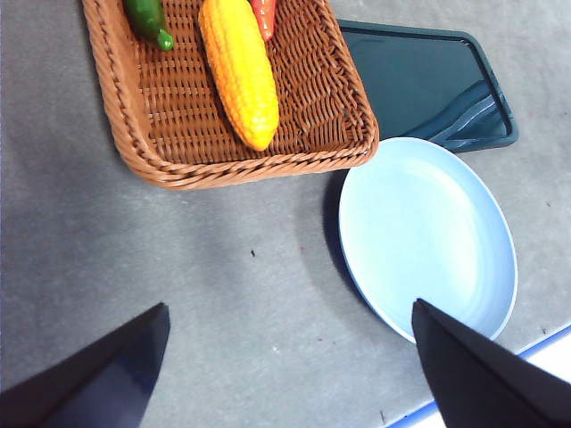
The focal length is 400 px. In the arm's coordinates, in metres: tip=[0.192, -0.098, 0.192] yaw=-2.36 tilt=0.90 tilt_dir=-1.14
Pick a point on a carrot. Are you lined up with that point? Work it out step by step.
Carrot: pixel (264, 14)
Spot straight below the gripper: (190, 372)
Error right in the picture ≈ 0.024 m
Error up in the picture ≈ 0.296 m
Picture right, in the arm's axes = (cos(yaw), sin(yaw)) = (cos(-2.36), sin(-2.36)) = (-0.710, -0.704)
Picture up, in the arm's axes = (-sin(yaw), cos(yaw)) = (0.704, -0.710)
Move = error right × picture right + error up × picture up = 0.024 × (-0.710, -0.704) + 0.296 × (0.704, -0.710) = (0.191, -0.227) m
Goal = tip + move = (0.192, -0.098) + (0.191, -0.227) = (0.383, -0.325) m
Distance to move = √(0.191² + (-0.227)²) = 0.297 m
Lined up (within 0.02 m)? 0.297 ≥ 0.02, so no
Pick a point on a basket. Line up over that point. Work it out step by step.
Basket: pixel (134, 142)
Spot straight below the gripper: (190, 372)
Error right in the picture ≈ -0.059 m
Error up in the picture ≈ 0.119 m
Picture right, in the arm's axes = (cos(yaw), sin(yaw)) = (cos(-2.36), sin(-2.36)) = (-0.710, -0.704)
Picture up, in the arm's axes = (-sin(yaw), cos(yaw)) = (0.704, -0.710)
Move = error right × picture right + error up × picture up = -0.059 × (-0.710, -0.704) + 0.119 × (0.704, -0.710) = (0.126, -0.043) m
Goal = tip + move = (0.192, -0.098) + (0.126, -0.043) = (0.318, -0.141) m
Distance to move = √(0.126² + (-0.043)²) = 0.133 m
Lined up to begin with (within 0.02 m)? 0.133 ≥ 0.02, so no
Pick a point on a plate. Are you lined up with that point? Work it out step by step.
Plate: pixel (428, 232)
Spot straight below the gripper: (190, 372)
Error right in the picture ≈ 0.217 m
Error up in the picture ≈ 0.135 m
Picture right, in the arm's axes = (cos(yaw), sin(yaw)) = (cos(-2.36), sin(-2.36)) = (-0.710, -0.704)
Picture up, in the arm's axes = (-sin(yaw), cos(yaw)) = (0.704, -0.710)
Move = error right × picture right + error up × picture up = 0.217 × (-0.710, -0.704) + 0.135 × (0.704, -0.710) = (-0.059, -0.249) m
Goal = tip + move = (0.192, -0.098) + (-0.059, -0.249) = (0.133, -0.347) m
Distance to move = √((-0.059)² + (-0.249)²) = 0.256 m
Lined up (within 0.02 m)? 0.256 ≥ 0.02, so no
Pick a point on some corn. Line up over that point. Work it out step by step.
Corn: pixel (239, 69)
Spot straight below the gripper: (190, 372)
Error right in the picture ≈ 0.001 m
Error up in the picture ≈ 0.204 m
Picture right, in the arm's axes = (cos(yaw), sin(yaw)) = (cos(-2.36), sin(-2.36)) = (-0.710, -0.704)
Picture up, in the arm's axes = (-sin(yaw), cos(yaw)) = (0.704, -0.710)
Move = error right × picture right + error up × picture up = 0.001 × (-0.710, -0.704) + 0.204 × (0.704, -0.710) = (0.143, -0.146) m
Goal = tip + move = (0.192, -0.098) + (0.143, -0.146) = (0.335, -0.244) m
Distance to move = √(0.143² + (-0.146)²) = 0.204 m
Lined up to begin with (within 0.02 m)? 0.204 ≥ 0.02, so no
